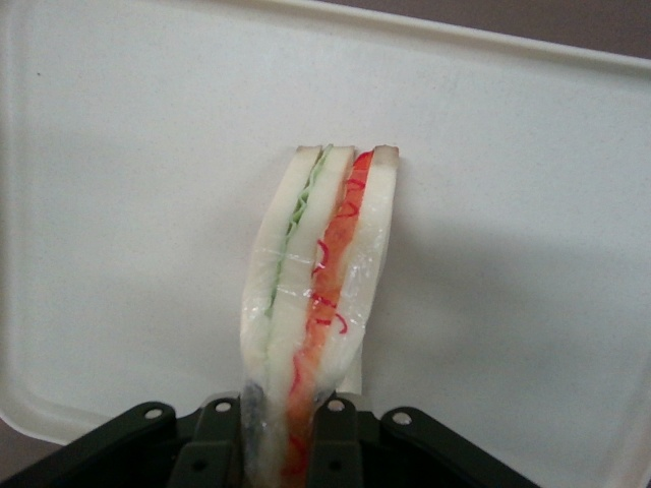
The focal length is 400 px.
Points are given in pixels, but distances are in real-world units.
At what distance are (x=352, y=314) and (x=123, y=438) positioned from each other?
74mm

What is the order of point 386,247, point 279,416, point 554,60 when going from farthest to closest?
point 554,60 > point 386,247 > point 279,416

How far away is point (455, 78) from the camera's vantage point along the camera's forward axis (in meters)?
0.179

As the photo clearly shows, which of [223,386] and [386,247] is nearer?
[386,247]

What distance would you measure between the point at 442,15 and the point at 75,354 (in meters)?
0.274

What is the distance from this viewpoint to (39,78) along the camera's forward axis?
0.202m

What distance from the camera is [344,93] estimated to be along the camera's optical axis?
186 mm

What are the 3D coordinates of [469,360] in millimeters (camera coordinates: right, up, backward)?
(75, -59, -209)

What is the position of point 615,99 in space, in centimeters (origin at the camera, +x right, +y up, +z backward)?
(12.7, 6.6, -17.3)

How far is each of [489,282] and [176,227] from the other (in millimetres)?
166

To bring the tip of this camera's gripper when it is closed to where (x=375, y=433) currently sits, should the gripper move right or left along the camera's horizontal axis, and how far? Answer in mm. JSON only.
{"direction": "right", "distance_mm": 26}

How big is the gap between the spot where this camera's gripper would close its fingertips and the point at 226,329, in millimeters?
76

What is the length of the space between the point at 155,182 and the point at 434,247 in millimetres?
149

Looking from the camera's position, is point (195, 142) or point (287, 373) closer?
point (287, 373)

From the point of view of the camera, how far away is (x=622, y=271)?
0.189 meters

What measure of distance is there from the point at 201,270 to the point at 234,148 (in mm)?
69

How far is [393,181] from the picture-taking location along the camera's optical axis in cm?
16.0

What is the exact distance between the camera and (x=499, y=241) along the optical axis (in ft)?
0.633

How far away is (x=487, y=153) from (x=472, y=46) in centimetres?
4.8

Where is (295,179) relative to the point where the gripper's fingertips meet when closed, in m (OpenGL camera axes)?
(-0.002, 0.083, -0.011)

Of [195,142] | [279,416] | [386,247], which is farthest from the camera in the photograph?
[195,142]

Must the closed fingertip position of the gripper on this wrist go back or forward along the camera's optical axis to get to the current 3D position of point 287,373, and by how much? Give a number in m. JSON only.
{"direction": "back", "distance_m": 0.036}

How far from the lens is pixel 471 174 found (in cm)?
18.8

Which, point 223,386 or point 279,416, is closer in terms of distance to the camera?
point 279,416

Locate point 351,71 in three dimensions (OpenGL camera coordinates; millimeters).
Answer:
(11, 83, -183)

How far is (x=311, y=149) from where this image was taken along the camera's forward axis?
0.187 m

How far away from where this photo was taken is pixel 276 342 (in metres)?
0.134
